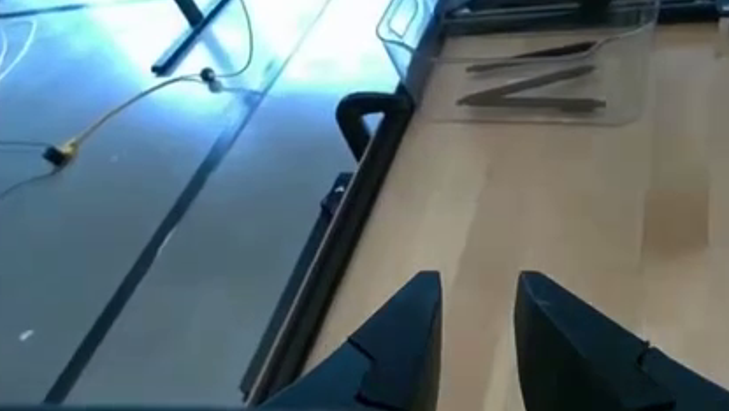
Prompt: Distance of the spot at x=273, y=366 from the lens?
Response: I'd say 44.8 centimetres.

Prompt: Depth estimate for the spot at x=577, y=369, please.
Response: Roughly 6.8 centimetres from the viewpoint.

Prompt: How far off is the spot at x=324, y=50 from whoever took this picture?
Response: Maybe 265.0 centimetres.

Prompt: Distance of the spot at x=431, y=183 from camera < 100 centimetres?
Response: Yes.

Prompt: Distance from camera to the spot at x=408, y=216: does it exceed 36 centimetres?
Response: Yes.

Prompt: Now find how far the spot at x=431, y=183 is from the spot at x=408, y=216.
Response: Estimated: 4.3 centimetres.

